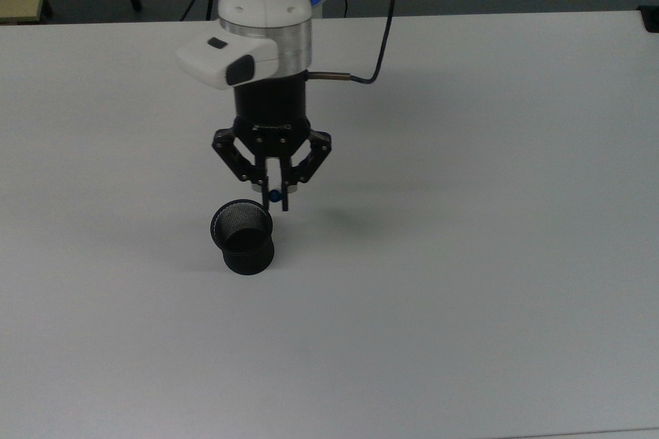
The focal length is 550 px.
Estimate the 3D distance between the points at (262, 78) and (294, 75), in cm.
3.2
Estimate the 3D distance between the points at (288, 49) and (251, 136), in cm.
11.9
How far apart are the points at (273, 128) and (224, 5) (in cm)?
13.6
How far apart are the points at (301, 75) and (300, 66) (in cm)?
2.4
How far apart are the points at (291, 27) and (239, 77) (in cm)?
6.5
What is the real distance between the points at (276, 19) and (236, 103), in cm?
10.5
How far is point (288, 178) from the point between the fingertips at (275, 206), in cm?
5.3
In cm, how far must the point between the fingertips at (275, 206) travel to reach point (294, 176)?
5.5
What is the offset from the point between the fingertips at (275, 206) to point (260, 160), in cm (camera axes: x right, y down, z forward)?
-1.0, -4.9, -6.0
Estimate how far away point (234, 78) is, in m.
0.488
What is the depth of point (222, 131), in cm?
60.0
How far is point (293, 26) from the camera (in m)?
0.494
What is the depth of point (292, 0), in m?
0.484
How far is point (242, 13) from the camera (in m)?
0.482
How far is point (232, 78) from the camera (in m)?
0.487
